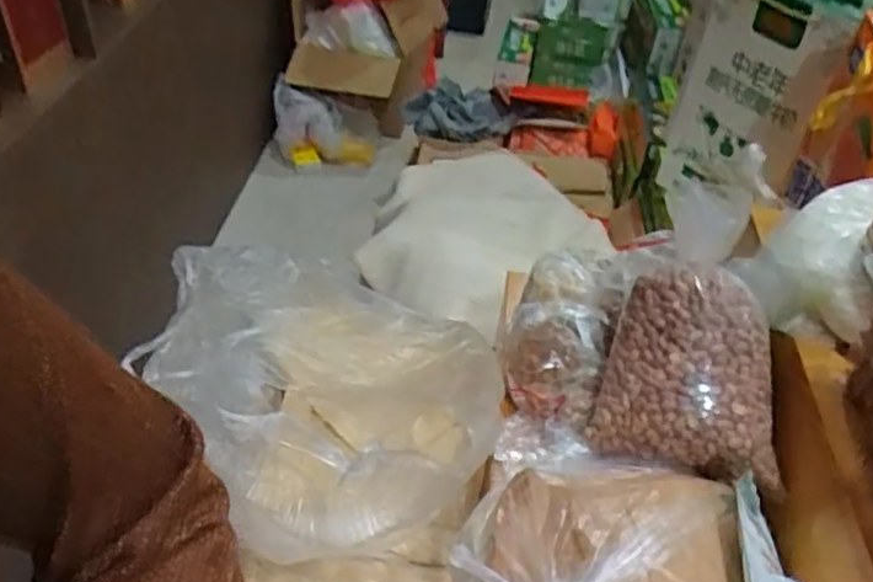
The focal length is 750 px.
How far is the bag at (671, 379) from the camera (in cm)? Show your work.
Opposite edges: (679, 261), (679, 467)
True span ≈ 20.9 cm
Span in pixels = 467 - 261 = 206 px
Depth = focal length × true span / span in pixels = 750 × 20.9 / 206 = 76.1 cm
